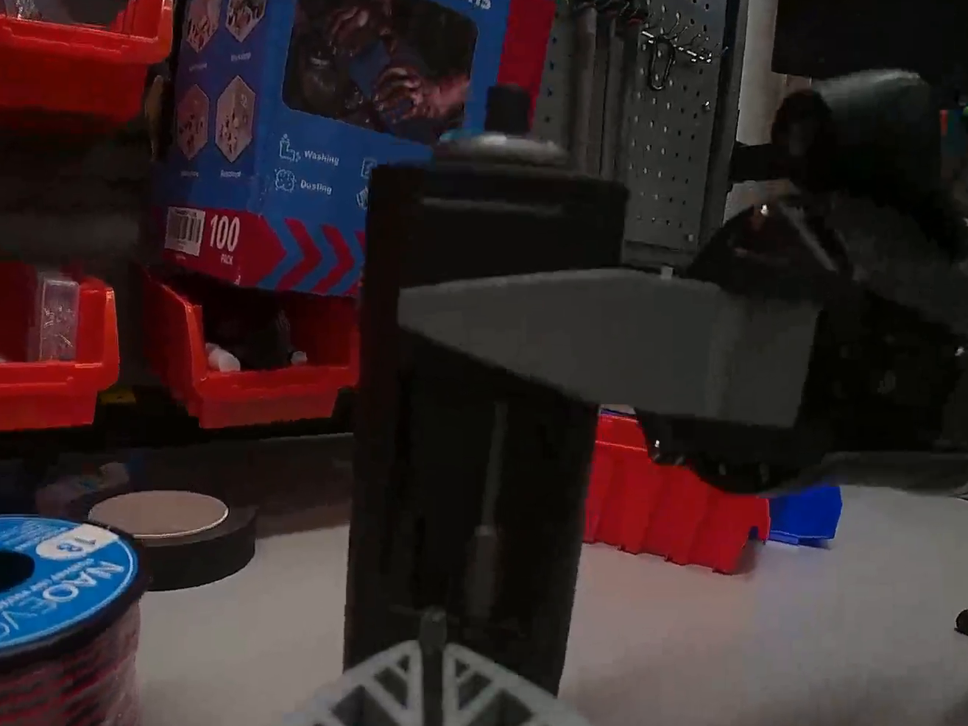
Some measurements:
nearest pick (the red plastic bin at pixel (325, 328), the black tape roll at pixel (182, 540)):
The black tape roll.
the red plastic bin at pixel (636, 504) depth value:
47.5 cm.
